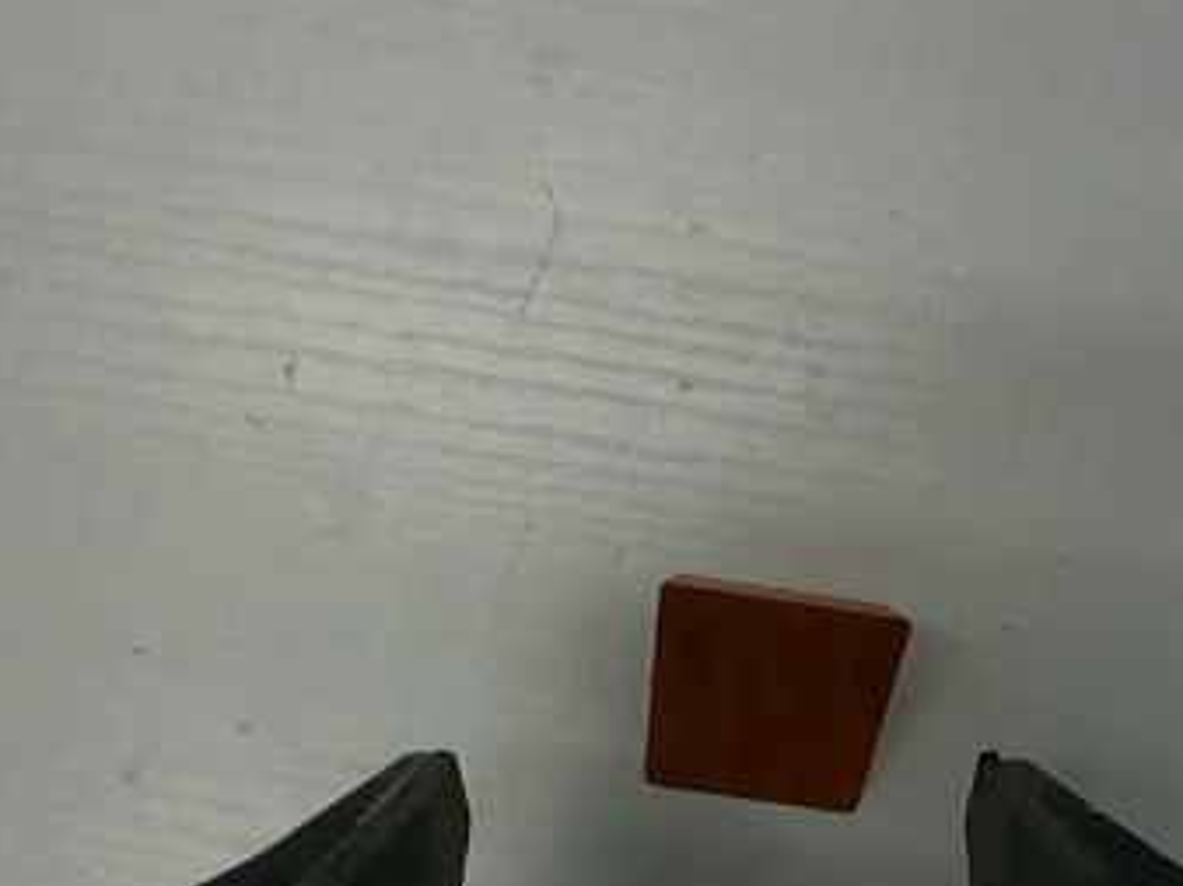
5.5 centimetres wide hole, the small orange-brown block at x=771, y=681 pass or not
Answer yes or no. Yes
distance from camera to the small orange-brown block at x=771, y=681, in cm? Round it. Approximately 18 centimetres
